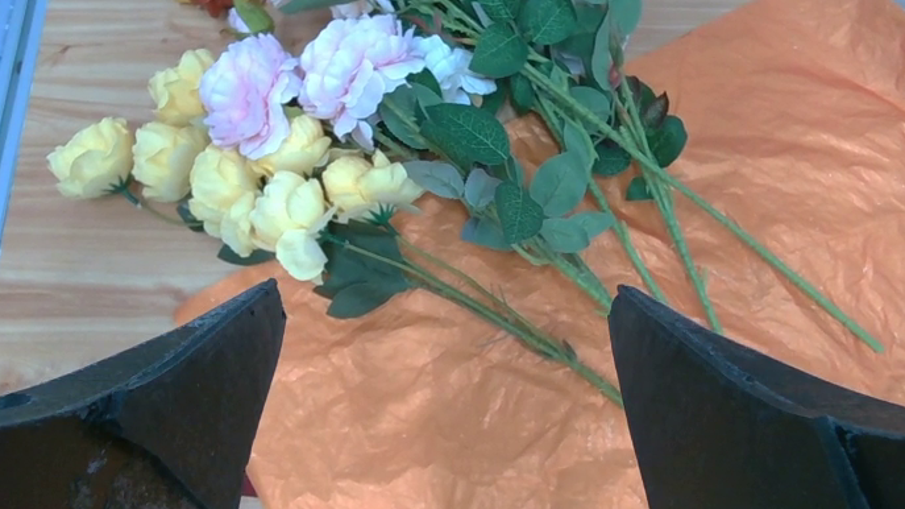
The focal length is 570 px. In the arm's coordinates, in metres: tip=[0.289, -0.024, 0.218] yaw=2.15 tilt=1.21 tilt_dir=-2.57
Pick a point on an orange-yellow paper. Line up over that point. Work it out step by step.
Orange-yellow paper: pixel (435, 438)
Going straight down, the gripper lands at: (438, 366)
Offset right in the picture ≈ -0.002 m
Offset up in the picture ≈ -0.041 m
Picture right, in the arm's axes = (cos(yaw), sin(yaw)) = (cos(2.15), sin(2.15)) = (-0.547, 0.837)
Picture up, in the arm's axes = (-sin(yaw), cos(yaw)) = (-0.837, -0.547)
Move = offset right × picture right + offset up × picture up = -0.002 × (-0.547, 0.837) + (-0.041) × (-0.837, -0.547) = (0.035, 0.021) m
Target = tip + move = (0.289, -0.024) + (0.035, 0.021) = (0.324, -0.003) m
Distance to move = √(0.035² + 0.021²) = 0.041 m
Lined up before the move (within 0.02 m)? 0.041 ≥ 0.02, so no
